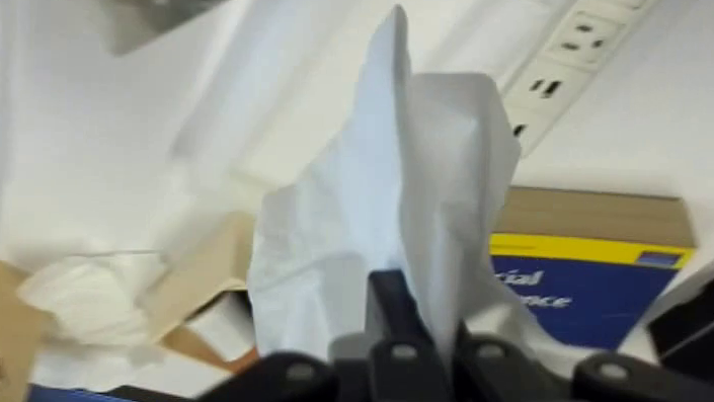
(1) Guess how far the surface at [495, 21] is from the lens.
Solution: 41.0 cm.
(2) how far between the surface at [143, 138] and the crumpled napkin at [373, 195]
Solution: 34.8 cm.
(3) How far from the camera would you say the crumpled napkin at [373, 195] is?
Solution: 17.1 cm.
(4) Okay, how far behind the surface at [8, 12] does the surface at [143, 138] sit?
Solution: 21.6 cm.
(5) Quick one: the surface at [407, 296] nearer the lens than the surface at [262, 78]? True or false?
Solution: True.
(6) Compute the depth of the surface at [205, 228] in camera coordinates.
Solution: 54.6 cm.
